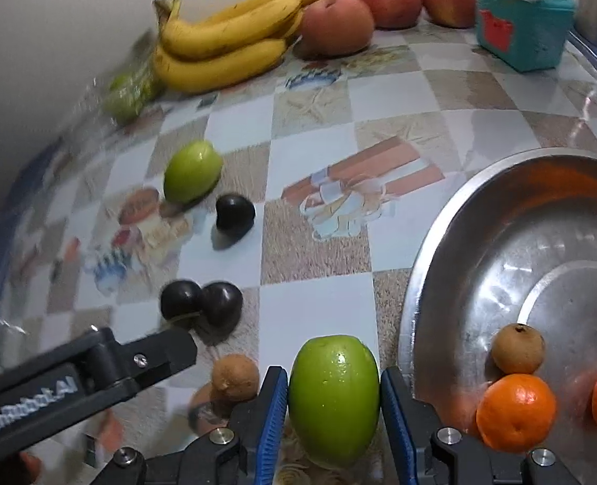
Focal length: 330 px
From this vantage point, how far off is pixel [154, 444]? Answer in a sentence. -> Its depth is about 163 millimeters.
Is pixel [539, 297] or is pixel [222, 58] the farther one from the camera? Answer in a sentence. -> Pixel [222, 58] is farther.
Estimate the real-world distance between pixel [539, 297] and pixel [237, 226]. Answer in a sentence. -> The distance is about 185 millimeters.
